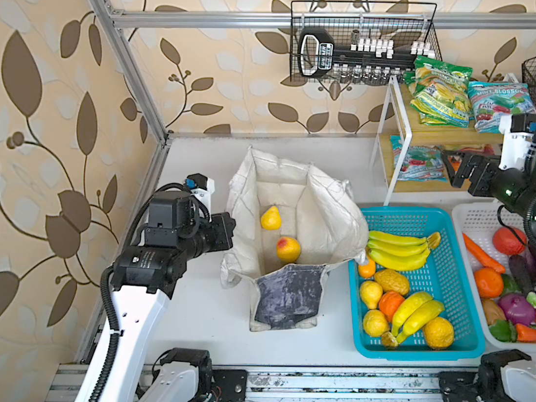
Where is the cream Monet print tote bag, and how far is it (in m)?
(325, 214), 0.847 m
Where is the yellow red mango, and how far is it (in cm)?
(288, 249), 90.6 cm
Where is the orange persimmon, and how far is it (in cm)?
(390, 302), 81.4 cm
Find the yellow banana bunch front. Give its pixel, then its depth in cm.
(416, 311), 78.6 cm
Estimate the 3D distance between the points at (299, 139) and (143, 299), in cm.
82.5
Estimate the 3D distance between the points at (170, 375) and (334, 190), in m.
0.461
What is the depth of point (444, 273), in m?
0.875
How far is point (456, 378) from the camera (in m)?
0.766
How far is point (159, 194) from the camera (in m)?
0.553
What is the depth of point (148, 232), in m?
0.545
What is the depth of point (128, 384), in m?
0.423
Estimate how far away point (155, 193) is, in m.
0.560
